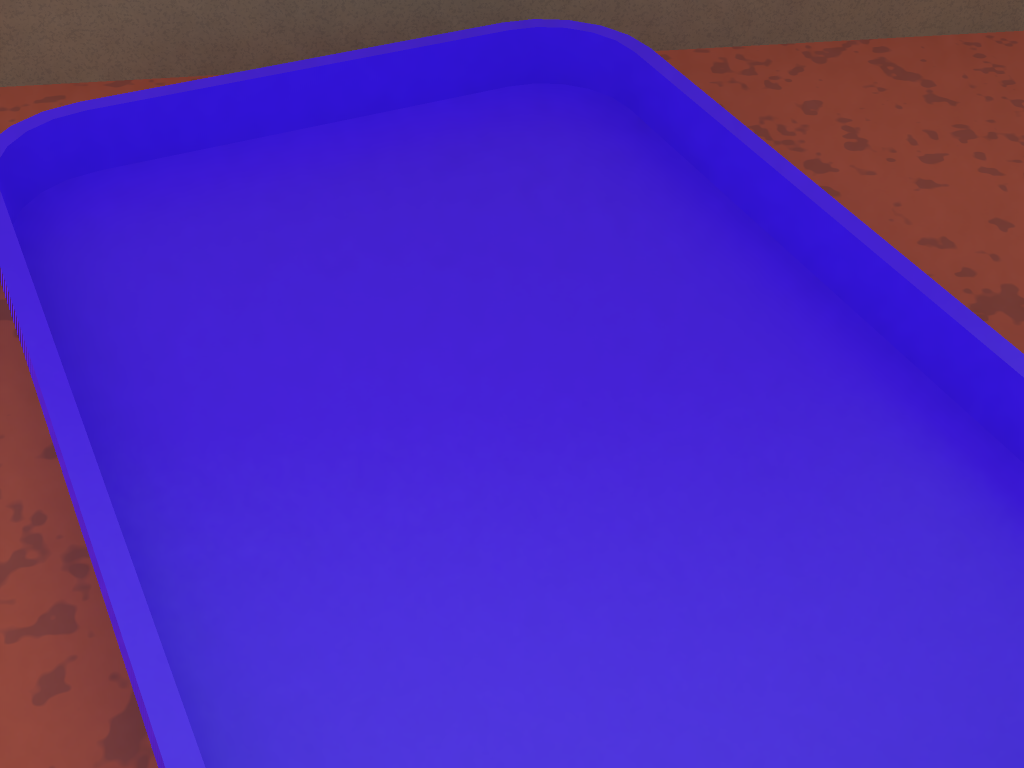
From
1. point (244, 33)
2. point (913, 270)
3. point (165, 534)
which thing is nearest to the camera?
point (165, 534)

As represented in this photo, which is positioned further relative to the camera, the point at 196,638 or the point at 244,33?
the point at 244,33

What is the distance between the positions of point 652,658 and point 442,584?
33mm

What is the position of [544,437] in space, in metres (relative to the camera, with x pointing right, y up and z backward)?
(0.005, -0.009, -0.226)

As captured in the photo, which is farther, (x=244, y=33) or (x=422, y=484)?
(x=244, y=33)

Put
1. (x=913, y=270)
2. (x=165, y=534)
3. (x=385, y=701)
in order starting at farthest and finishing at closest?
(x=913, y=270) → (x=165, y=534) → (x=385, y=701)

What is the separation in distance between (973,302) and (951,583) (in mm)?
79

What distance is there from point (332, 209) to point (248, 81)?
3.7 centimetres

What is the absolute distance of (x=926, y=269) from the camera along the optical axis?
0.271 meters

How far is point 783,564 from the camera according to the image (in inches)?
8.07

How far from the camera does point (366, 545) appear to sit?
20.6cm

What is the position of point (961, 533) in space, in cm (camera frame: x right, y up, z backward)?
(6.9, -2.3, -21.1)

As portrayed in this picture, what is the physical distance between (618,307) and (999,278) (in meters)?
0.078

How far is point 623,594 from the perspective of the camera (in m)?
0.200

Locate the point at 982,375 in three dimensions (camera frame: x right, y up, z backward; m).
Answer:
(0.078, 0.001, -0.227)

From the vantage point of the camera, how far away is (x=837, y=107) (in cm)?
32.3

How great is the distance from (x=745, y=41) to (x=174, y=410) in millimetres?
189

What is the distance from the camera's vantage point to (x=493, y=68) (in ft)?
1.039

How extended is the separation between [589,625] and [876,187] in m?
0.143

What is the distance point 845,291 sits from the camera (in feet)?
0.840

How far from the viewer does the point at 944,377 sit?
236mm

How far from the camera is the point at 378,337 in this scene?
0.807 feet
